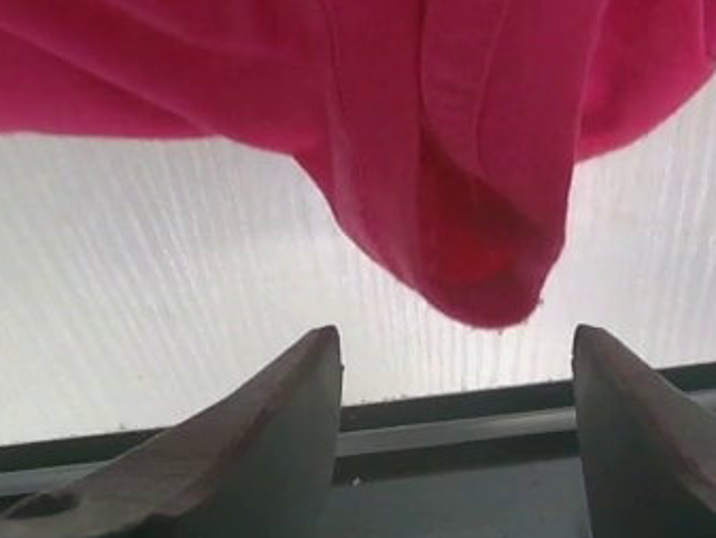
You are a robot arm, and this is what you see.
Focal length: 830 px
Prompt: 240 mm — is the pink t-shirt at (x=485, y=237) closer than that to the camera?
a) Yes
b) No
Response: a

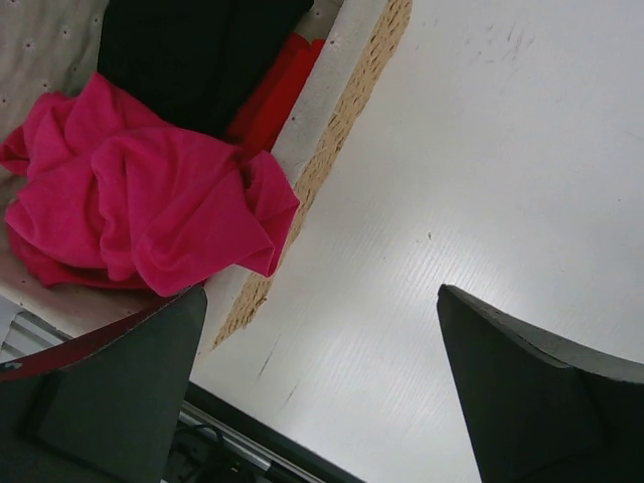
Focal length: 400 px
Prompt: 100 mm — is the red cloth at (x=277, y=96) closer than that to the camera?
a) No
b) Yes
Response: a

